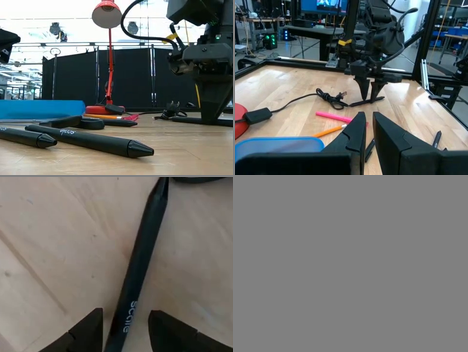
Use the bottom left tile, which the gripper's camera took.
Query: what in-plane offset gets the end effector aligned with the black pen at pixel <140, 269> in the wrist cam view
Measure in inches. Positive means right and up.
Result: [0.3, 1.0]
